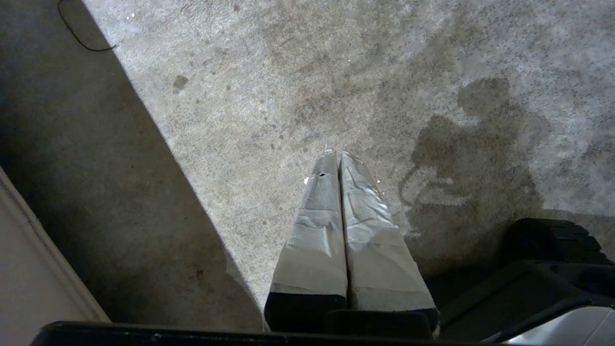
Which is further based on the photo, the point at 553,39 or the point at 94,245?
the point at 94,245

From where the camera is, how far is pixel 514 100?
463 mm

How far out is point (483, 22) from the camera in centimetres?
43.9

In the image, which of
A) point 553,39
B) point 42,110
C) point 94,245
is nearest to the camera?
point 553,39

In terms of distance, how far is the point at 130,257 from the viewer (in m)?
0.559

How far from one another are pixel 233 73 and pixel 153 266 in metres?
0.371

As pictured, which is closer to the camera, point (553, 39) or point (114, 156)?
point (553, 39)

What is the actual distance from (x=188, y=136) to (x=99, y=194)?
19.5cm

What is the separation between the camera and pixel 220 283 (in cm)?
56.2

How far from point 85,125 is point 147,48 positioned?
16.7 cm

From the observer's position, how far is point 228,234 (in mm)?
538

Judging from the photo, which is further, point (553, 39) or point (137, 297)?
point (137, 297)

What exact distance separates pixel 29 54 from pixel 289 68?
1.327 ft

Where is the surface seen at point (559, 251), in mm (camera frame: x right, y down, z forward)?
(323, 94, 394)

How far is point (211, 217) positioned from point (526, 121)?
52.5 cm

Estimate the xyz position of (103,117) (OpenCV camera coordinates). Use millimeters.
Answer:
(-328, -97, 499)

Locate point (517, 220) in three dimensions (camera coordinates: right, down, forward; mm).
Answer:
(345, 71, 506)

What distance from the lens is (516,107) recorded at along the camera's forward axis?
0.465 metres

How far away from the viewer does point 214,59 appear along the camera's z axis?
46.9cm

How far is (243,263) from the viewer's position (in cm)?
55.0

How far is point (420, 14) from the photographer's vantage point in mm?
440

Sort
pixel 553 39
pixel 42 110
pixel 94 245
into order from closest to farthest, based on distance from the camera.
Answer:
pixel 553 39 → pixel 42 110 → pixel 94 245

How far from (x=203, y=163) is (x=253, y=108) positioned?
4.84 inches
